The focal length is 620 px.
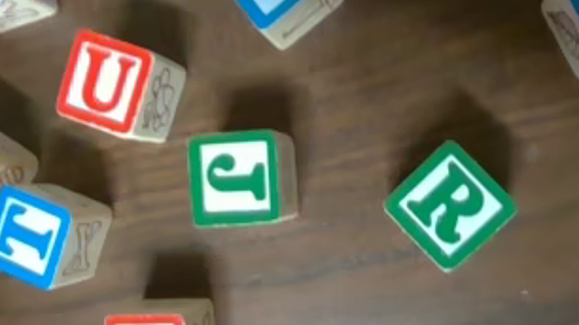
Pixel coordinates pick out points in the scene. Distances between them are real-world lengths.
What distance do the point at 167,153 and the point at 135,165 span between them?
1.4 centimetres

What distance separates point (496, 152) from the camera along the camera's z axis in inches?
8.39

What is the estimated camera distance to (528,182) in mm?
210

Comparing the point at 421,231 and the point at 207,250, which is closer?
the point at 421,231

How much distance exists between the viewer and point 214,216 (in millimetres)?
202

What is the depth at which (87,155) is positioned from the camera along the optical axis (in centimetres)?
24.6

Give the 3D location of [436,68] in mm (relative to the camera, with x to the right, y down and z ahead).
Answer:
(52, -32, 219)

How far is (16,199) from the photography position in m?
0.22

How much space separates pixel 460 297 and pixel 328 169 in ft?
0.22

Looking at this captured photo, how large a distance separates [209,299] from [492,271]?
10.5 cm

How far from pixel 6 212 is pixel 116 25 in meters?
0.08

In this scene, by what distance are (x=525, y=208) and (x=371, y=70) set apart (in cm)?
7.2

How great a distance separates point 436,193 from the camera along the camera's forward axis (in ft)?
0.61

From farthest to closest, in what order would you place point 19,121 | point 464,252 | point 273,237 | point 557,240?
point 19,121, point 273,237, point 557,240, point 464,252

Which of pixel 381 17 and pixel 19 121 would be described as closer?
pixel 381 17

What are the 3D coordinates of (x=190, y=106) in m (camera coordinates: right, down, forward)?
(-0.037, -0.021, 0.238)

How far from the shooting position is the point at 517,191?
21.1 centimetres

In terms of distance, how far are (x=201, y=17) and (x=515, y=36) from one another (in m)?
0.11

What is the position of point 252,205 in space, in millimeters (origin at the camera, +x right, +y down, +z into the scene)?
(-12, 14, 199)

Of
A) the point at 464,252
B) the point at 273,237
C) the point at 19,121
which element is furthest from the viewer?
the point at 19,121

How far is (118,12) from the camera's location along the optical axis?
0.805 ft

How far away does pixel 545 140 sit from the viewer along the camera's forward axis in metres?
0.21

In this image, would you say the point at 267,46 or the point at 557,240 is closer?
the point at 557,240
